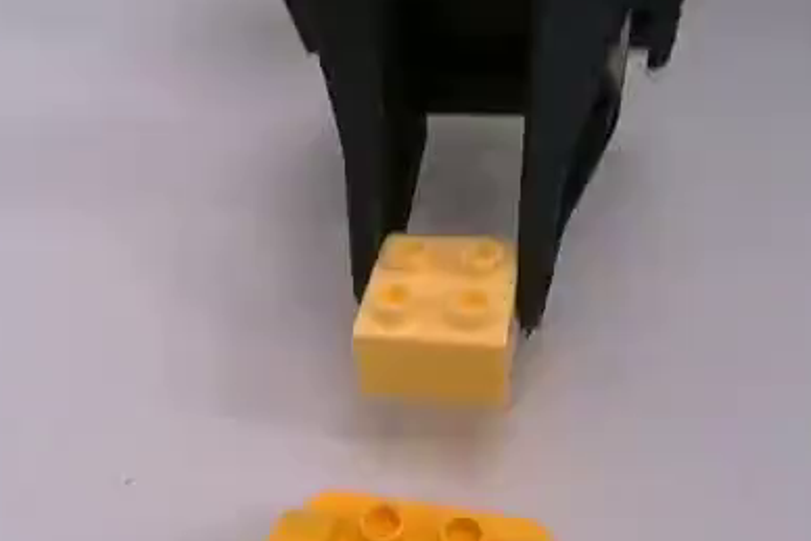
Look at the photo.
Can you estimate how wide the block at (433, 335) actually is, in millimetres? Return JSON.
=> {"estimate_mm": 32}
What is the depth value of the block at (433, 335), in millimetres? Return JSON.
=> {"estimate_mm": 165}
